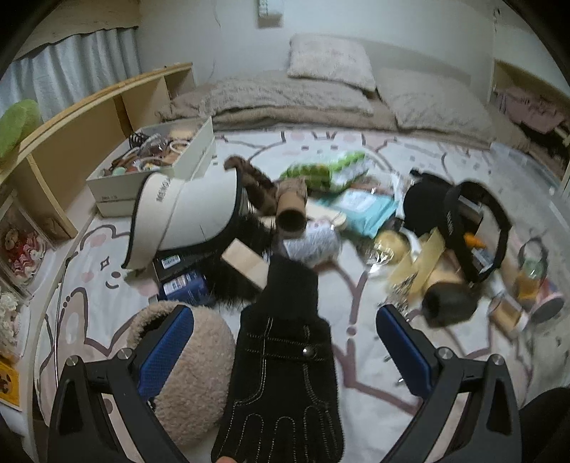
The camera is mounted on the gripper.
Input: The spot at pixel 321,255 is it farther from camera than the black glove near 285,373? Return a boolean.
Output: True
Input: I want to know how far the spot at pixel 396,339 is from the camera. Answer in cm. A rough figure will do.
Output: Roughly 8 cm
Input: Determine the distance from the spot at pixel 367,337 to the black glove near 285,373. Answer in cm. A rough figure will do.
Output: Roughly 12 cm
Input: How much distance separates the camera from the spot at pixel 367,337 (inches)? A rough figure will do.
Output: Roughly 10 in
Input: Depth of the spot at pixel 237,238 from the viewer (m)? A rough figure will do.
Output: Roughly 0.30 m
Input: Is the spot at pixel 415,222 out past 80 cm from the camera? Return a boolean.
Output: False
